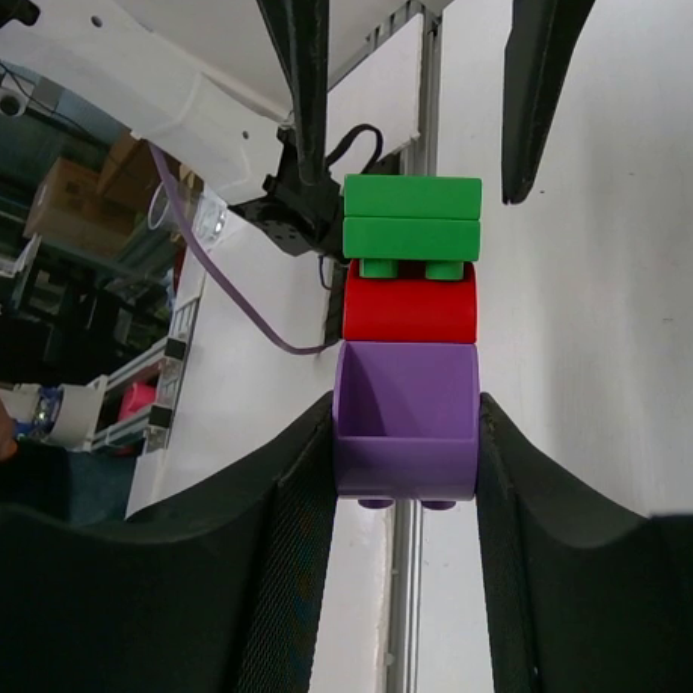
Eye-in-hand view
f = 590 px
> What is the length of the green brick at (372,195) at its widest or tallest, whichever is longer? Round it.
3 centimetres
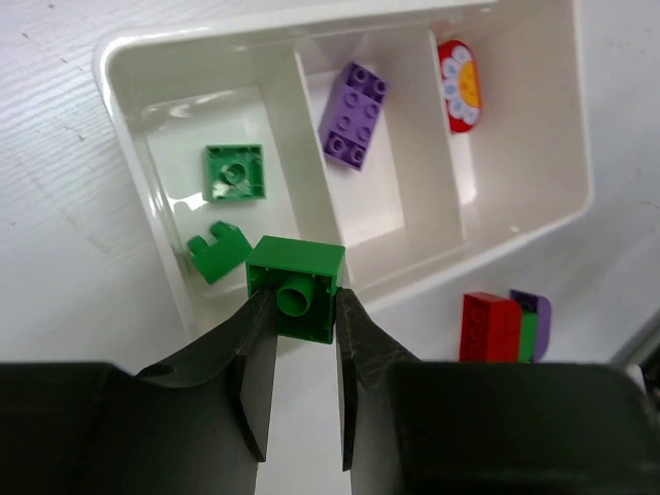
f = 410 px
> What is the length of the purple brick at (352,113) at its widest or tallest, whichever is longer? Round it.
6 centimetres
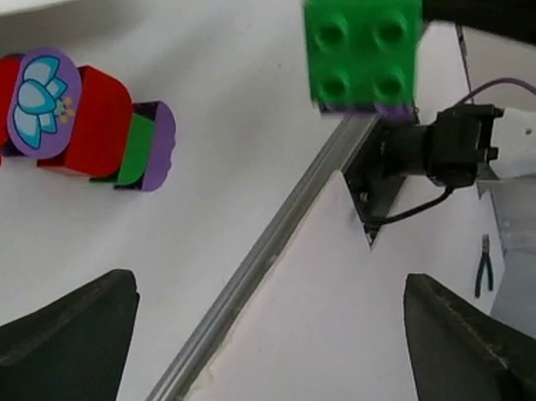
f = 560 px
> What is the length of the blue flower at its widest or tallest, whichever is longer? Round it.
5 centimetres
